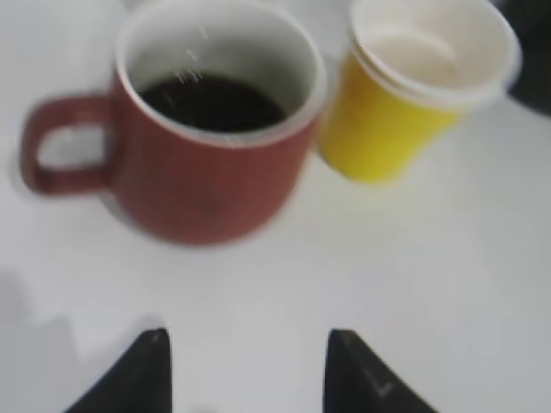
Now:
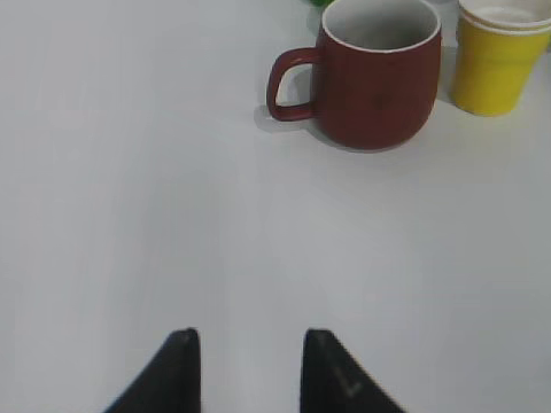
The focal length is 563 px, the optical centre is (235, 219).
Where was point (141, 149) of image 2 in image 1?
out of view
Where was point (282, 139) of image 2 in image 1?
[58, 212]
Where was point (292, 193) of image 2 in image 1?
[64, 335]
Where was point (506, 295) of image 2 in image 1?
out of view
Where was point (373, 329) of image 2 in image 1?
out of view
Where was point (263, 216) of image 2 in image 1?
[8, 391]
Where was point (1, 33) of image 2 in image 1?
out of view
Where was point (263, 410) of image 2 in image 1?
out of view
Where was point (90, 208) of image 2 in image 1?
out of view
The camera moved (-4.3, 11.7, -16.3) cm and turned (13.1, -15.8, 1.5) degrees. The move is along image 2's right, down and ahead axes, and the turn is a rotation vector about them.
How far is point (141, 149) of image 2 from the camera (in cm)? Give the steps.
Same point in image 1: out of view, so can't triangulate
Estimated depth ≈ 42.7 cm
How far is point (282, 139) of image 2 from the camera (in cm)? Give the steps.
Same point in image 1: (58, 212)
Lens distortion: small
Without the rotation = (58, 212) rotated by (-13.1, 15.8, -1.5) degrees = (219, 343)
Shift in y = 343 − 139 = 204 px
Pixels from centre = 343 − 219 = 124 px
Depth = (focal length × move down − pixels from centre × move ahead) / shift = (563 × 11.7 − 124 × (-16.3)) / 204 = (6587.1 − (-2021.2)) / 204 = 8608.3 / 204 = 42.2 cm
